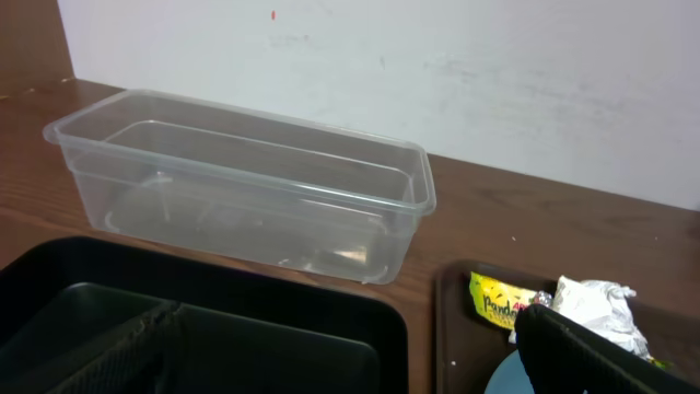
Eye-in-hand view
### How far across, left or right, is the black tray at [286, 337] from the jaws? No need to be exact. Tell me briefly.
From here, 5cm left.

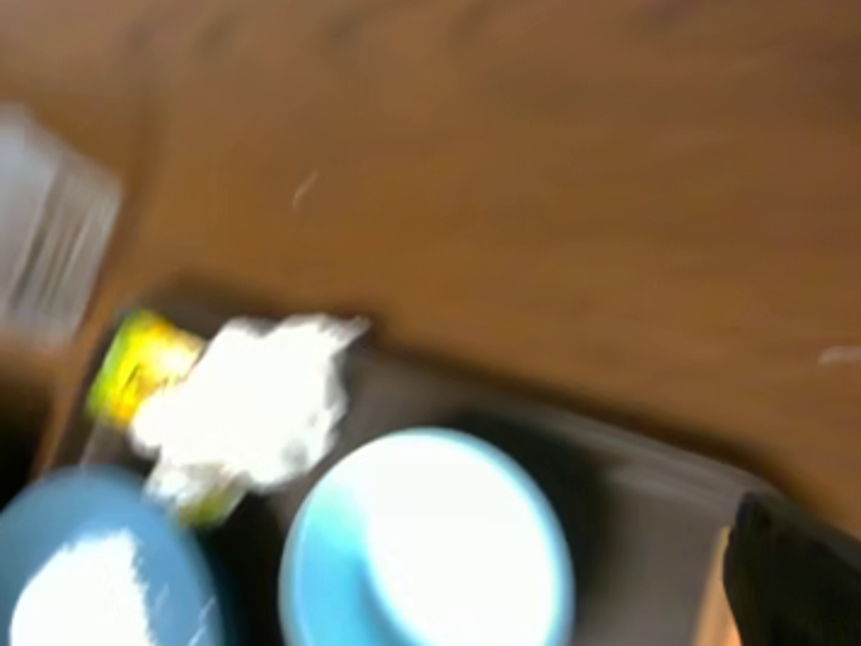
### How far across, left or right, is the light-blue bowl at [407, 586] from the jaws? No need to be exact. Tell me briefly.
From here, 4cm right.

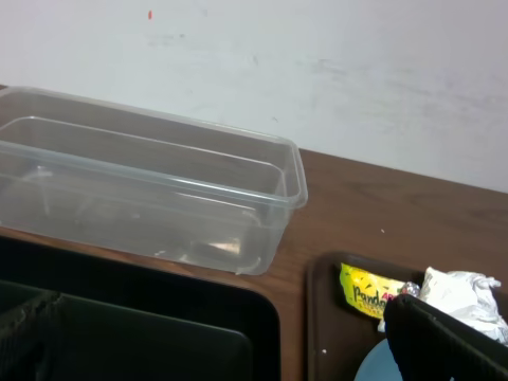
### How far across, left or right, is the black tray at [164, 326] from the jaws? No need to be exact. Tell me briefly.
From here, 5cm left.

